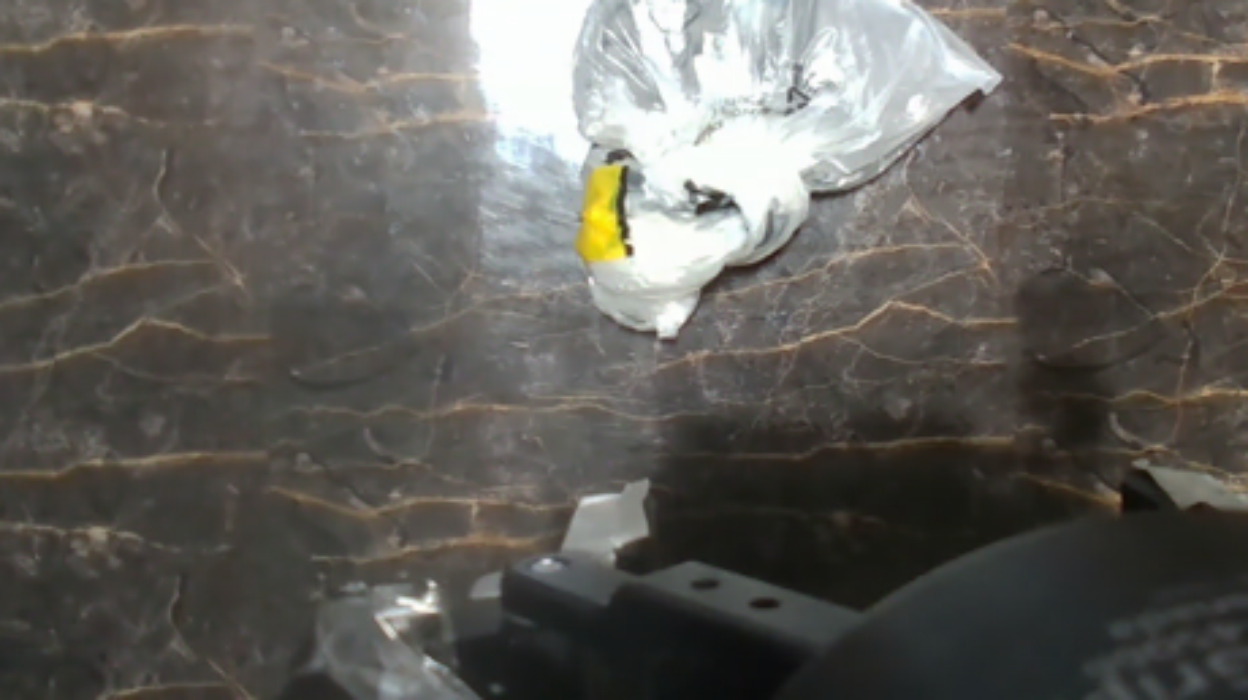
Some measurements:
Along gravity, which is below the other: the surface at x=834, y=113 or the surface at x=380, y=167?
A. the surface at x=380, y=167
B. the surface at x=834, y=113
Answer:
A
